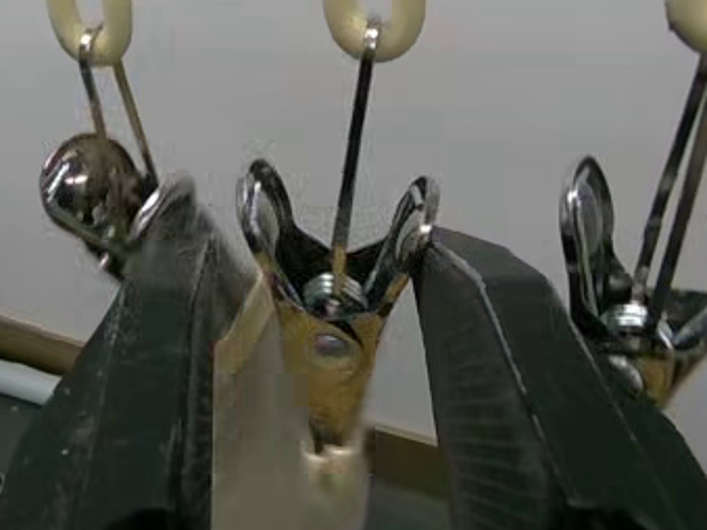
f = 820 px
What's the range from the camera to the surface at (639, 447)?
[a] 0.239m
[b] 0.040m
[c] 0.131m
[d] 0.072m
d

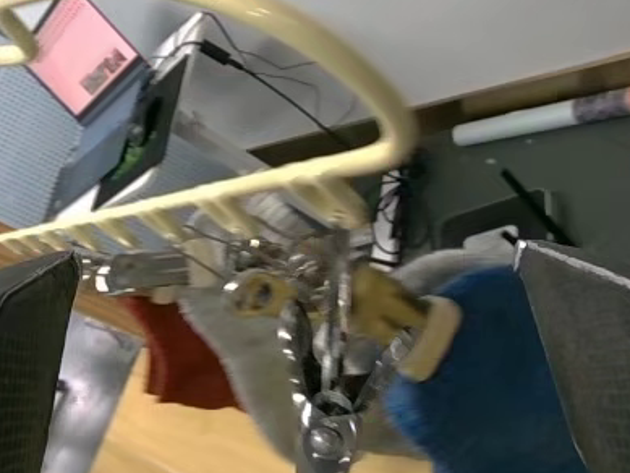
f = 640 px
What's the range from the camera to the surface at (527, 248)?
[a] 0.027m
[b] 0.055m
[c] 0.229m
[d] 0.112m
d

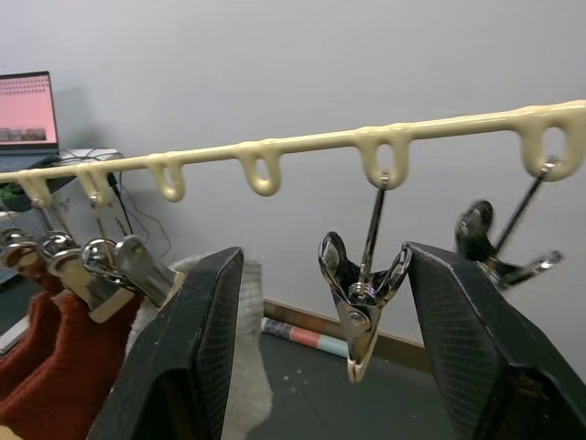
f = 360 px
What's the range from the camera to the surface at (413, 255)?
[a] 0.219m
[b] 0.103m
b

